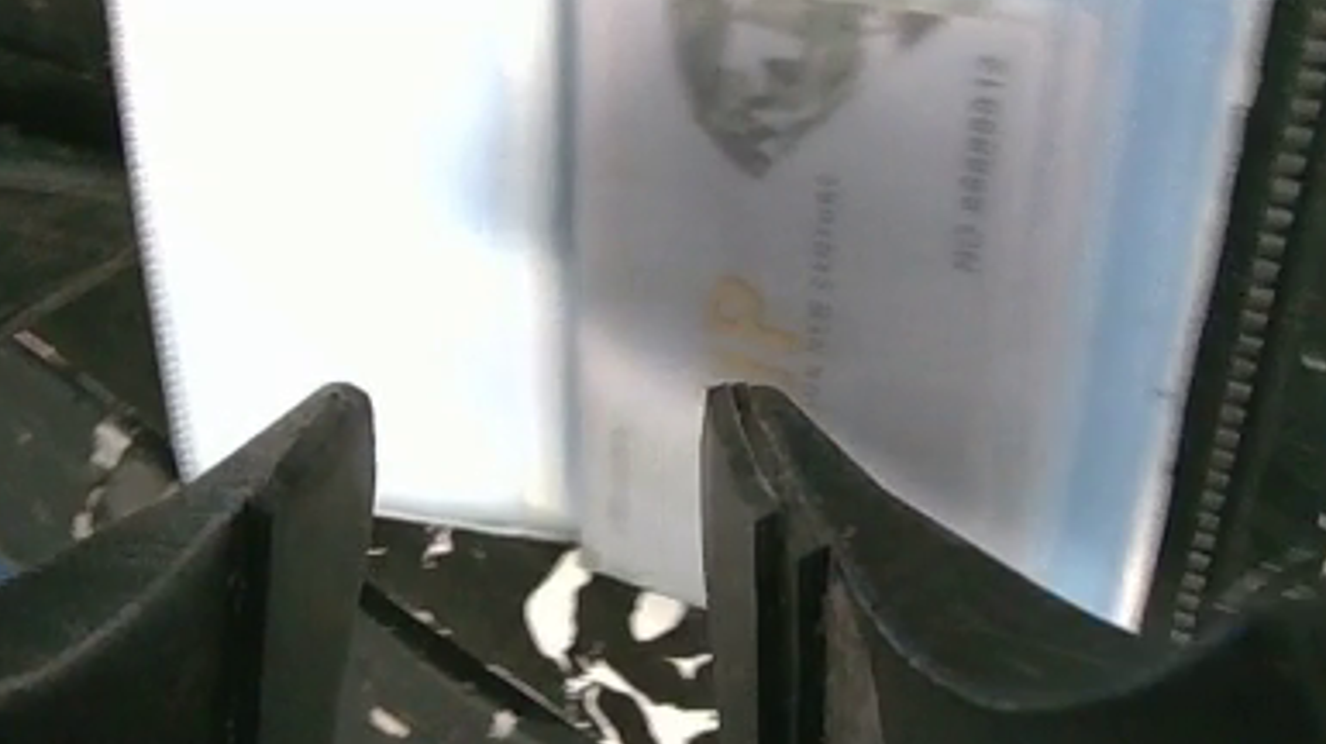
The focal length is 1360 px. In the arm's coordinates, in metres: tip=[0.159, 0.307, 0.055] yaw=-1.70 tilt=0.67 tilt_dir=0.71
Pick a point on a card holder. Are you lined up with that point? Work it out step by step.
Card holder: pixel (632, 129)
Going straight down, the gripper lands at: (649, 306)
Gap right in the image ≈ -0.003 m
Gap up in the image ≈ 0.024 m
Image right, in the arm's axes = (cos(yaw), sin(yaw)) = (cos(-1.70), sin(-1.70)) = (-0.129, -0.992)
Image up, in the arm's axes = (-sin(yaw), cos(yaw)) = (0.992, -0.129)
Move = gap right × image right + gap up × image up = -0.003 × (-0.129, -0.992) + 0.024 × (0.992, -0.129) = (0.024, 0.000) m
Goal = tip + move = (0.159, 0.307) + (0.024, 0.000) = (0.183, 0.307) m
Length of the move = √(0.024² + 0.000²) = 0.024 m
Lined up (within 0.02 m)? 0.024 ≥ 0.02, so no
